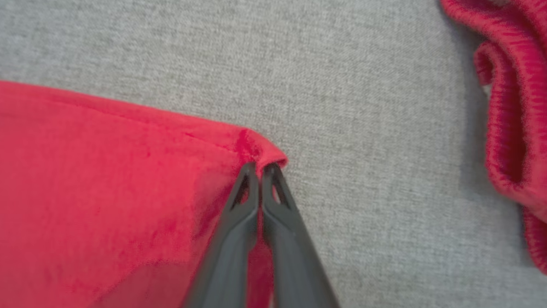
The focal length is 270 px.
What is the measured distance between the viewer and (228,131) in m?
0.10

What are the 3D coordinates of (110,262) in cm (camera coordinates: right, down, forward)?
(-5.5, 3.7, 8.7)

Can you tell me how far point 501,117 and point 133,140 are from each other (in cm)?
13.8

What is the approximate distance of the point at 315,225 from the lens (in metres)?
0.10

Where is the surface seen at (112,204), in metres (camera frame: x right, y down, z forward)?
(-0.055, 0.017, 0.088)

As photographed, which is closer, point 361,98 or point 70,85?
point 70,85

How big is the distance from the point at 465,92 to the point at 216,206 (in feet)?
0.39

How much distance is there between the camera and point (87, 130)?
8.8 centimetres

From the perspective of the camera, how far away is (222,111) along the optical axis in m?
0.10

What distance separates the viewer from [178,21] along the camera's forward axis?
0.10m

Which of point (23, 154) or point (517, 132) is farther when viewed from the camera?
point (517, 132)

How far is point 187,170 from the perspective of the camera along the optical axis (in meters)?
0.10

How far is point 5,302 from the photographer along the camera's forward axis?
3.07 inches

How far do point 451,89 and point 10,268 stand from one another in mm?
182

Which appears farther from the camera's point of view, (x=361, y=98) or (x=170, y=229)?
(x=361, y=98)

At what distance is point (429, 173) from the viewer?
0.384 ft

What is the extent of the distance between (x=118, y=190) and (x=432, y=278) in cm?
12.4

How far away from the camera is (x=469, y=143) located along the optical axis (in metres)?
0.12

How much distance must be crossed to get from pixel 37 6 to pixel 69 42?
0.02 metres

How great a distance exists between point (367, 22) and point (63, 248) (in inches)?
5.78

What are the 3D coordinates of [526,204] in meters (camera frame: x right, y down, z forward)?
(0.089, 0.018, 0.101)
